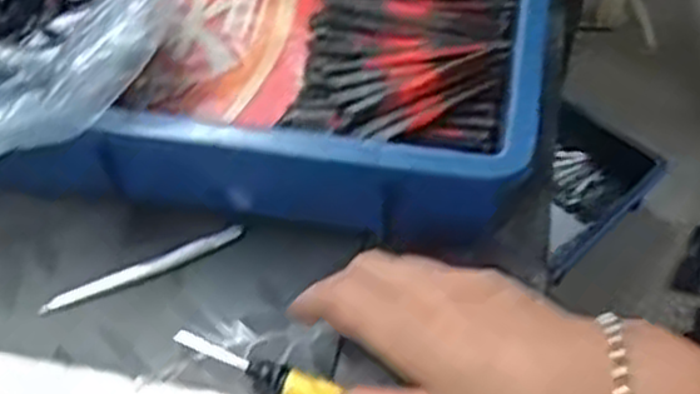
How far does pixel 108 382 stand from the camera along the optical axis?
450mm

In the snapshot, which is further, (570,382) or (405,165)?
(405,165)

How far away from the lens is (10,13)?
53.3 centimetres

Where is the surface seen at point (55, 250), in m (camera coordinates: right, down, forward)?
(-0.157, 0.029, 0.503)

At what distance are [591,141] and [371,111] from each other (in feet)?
3.114

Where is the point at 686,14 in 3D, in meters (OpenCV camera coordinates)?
(0.609, -0.330, 1.697)

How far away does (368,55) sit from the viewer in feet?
1.611

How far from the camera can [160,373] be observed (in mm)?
454

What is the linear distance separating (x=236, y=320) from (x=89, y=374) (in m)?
0.075

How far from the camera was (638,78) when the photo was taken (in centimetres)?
159.1

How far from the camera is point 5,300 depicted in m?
0.483

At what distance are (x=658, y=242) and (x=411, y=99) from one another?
99.4 cm

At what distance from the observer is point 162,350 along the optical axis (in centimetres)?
46.3

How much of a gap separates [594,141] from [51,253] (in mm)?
1002

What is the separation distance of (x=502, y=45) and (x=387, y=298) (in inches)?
7.63

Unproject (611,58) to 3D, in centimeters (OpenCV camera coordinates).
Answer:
(44.2, -23.4, 158.3)

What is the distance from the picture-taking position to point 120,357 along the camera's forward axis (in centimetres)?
46.2

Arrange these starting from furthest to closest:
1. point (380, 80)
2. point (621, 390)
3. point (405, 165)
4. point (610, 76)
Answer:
point (610, 76), point (380, 80), point (405, 165), point (621, 390)

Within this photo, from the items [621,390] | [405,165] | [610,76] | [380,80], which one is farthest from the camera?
[610,76]

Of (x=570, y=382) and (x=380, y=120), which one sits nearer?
(x=570, y=382)

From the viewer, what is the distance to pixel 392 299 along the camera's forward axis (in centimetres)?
38.8

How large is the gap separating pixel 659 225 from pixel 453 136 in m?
0.962

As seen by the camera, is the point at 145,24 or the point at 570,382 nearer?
the point at 570,382
